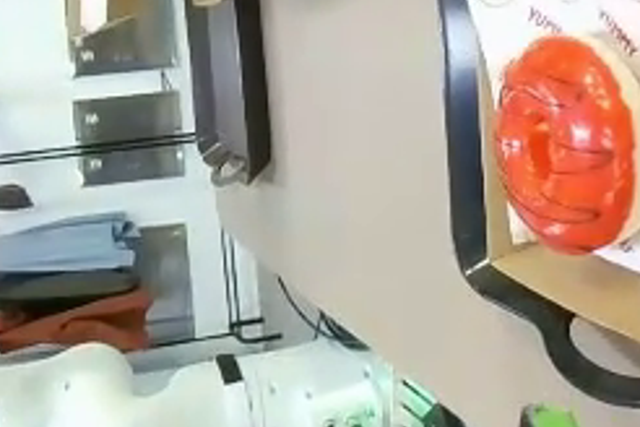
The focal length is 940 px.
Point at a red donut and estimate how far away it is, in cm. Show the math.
Location: (576, 136)
Endpoints: (569, 36), (576, 250)
Size in the image = √((576 − 569)² + (250 − 36)²) = 214 px
Physical size ≈ 8.5 cm
Depth = focal length × physical size ÷ size in the image = 940 × 8.5 ÷ 214 = 37.3 cm
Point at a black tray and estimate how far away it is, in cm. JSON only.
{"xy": [227, 53], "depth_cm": 100.9}
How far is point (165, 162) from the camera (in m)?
4.429
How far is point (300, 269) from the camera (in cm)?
90.8
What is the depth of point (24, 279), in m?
4.323
